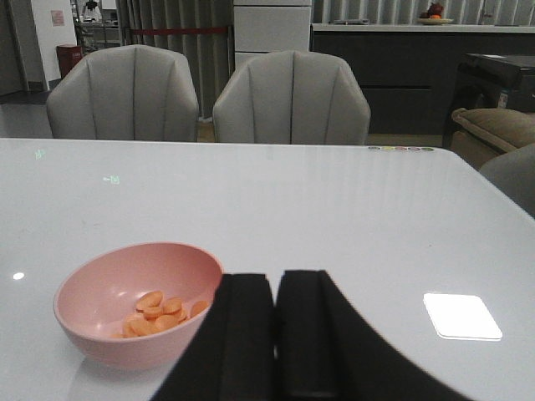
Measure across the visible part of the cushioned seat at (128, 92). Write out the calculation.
Actual size ≈ 41.7 cm
Edge pixels: (52, 91), (195, 93)
Apparent size = √((195 - 52)² + (93 - 91)²) = 143 px
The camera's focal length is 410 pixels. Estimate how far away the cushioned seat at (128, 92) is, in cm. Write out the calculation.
Depth = focal length × actual size / apparent size = 410 × 41.7 / 143 = 119.6 cm
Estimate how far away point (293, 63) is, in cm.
125.9
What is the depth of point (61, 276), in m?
0.453
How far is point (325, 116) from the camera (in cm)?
123.3
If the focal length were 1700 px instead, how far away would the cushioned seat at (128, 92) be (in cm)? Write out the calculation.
Depth = focal length × actual size / apparent size = 1700 × 41.7 / 143 = 495.7 cm
